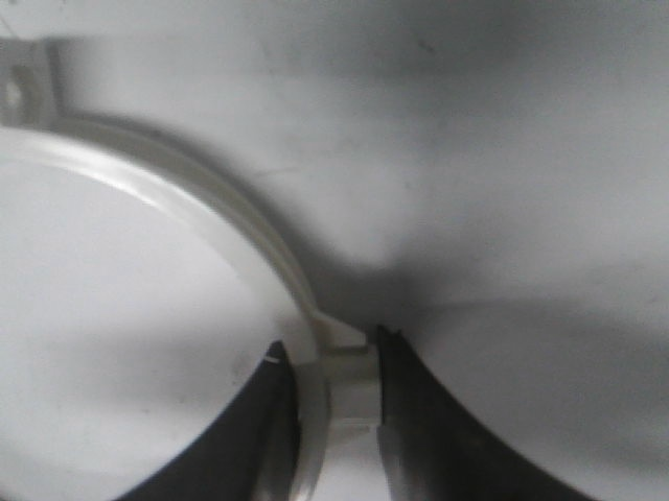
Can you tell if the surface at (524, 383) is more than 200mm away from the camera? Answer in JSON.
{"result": false}
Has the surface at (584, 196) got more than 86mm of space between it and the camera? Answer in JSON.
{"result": true}
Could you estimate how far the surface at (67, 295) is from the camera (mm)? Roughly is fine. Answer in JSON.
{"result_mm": 126}
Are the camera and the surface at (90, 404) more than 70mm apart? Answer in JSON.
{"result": true}
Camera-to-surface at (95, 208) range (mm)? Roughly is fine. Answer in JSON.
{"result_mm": 117}
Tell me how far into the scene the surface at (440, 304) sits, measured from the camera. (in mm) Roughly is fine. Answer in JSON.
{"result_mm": 124}
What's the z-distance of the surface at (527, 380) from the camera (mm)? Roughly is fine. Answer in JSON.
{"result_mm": 129}
